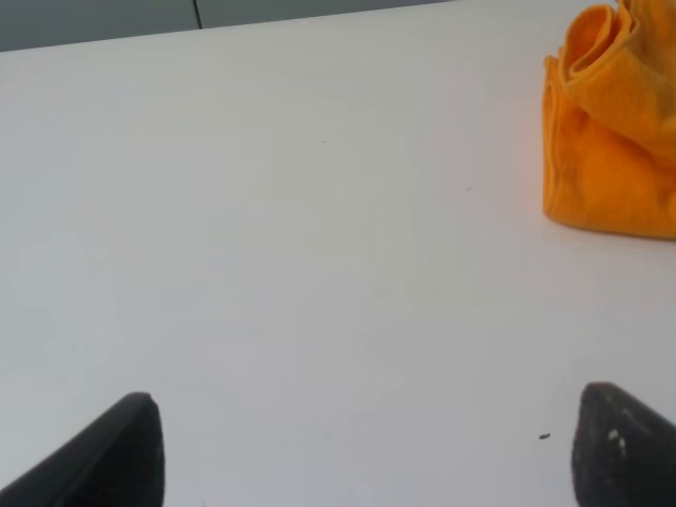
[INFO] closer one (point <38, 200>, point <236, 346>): Point <236, 346>
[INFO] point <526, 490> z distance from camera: 363 millimeters
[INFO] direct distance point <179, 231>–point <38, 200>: 117 millimeters
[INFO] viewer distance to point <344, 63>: 600 millimeters
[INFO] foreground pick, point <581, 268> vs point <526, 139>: Point <581, 268>
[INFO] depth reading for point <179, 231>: 479 millimeters
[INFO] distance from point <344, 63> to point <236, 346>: 306 millimeters
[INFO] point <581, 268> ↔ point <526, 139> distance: 134 millimeters
